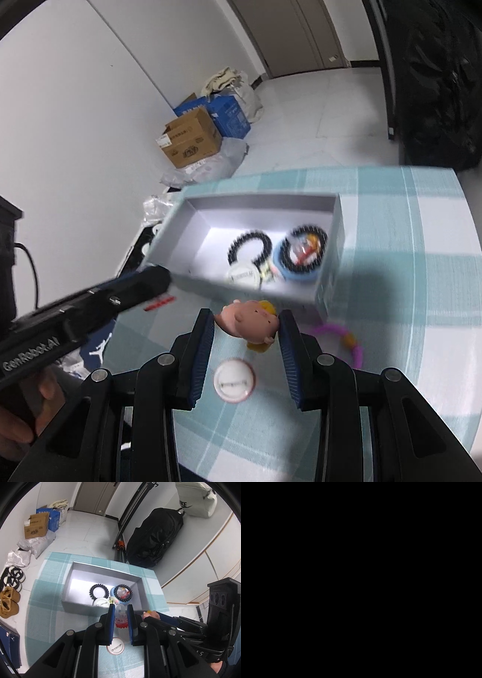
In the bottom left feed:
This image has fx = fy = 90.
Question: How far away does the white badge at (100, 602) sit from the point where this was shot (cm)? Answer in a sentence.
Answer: The estimated depth of the white badge at (100, 602) from the camera is 21.4 cm.

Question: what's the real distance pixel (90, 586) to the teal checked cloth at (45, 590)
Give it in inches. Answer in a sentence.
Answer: The straight-line distance between pixel (90, 586) and the teal checked cloth at (45, 590) is 4.8 in.

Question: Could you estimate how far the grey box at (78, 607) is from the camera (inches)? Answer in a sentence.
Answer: The distance between the lens and the grey box at (78, 607) is 5.9 in.

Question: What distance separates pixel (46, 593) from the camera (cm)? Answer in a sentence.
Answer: Measured from the camera, pixel (46, 593) is 17.0 cm away.

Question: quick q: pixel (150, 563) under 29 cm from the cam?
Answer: No.

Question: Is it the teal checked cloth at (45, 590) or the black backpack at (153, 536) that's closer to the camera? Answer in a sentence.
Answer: Between the teal checked cloth at (45, 590) and the black backpack at (153, 536), the one that comes first in depth is the teal checked cloth.

